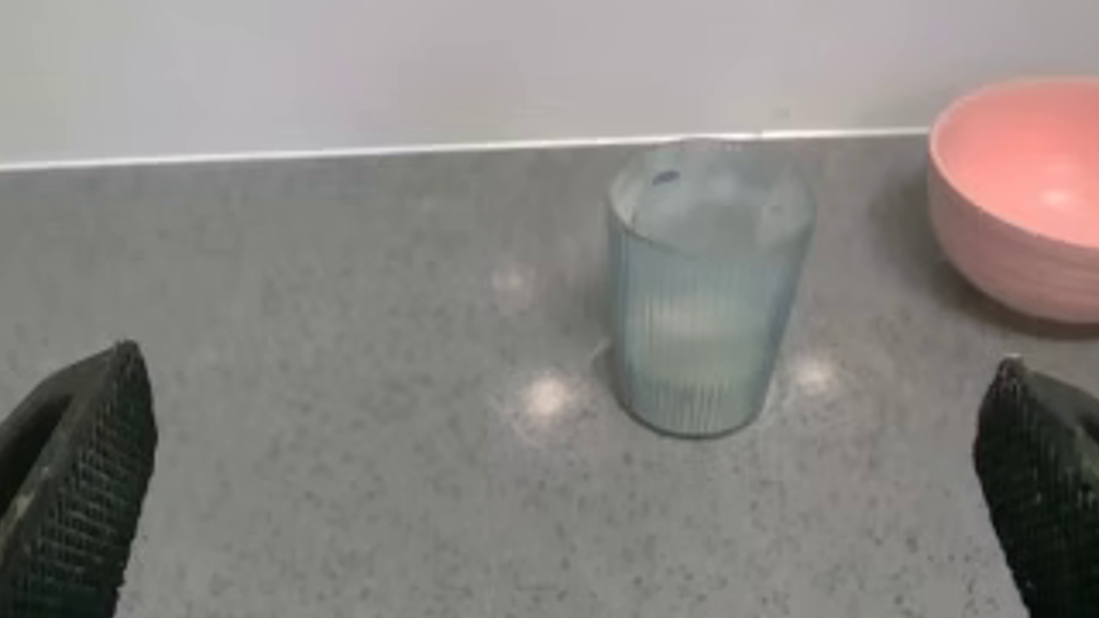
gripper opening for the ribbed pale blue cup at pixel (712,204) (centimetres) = 7.3
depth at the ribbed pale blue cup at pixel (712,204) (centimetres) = 48.8
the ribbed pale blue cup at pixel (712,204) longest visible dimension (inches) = 5.1
